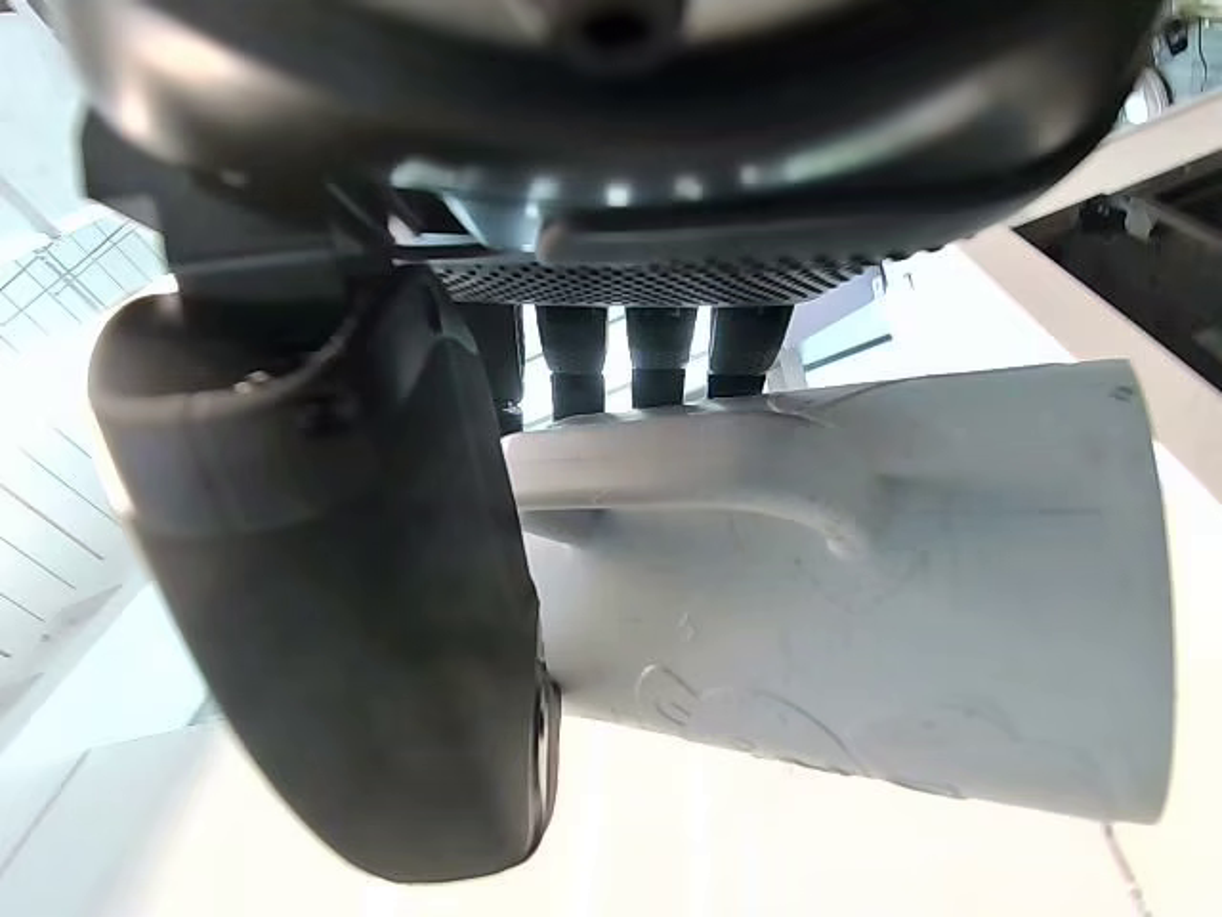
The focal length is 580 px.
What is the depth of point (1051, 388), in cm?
7.9
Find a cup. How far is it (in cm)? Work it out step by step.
Pixel: (858, 574)
Edges: (828, 389), (864, 777)
Size in pixels = sqrt((864 - 828)**2 + (777 - 389)**2) = 390 px
Actual size ~ 5.9 cm
Distance = focal length * actual size / size in pixels = 580 * 5.9 / 390 = 8.8 cm
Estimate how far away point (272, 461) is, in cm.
4.4
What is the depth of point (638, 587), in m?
0.098
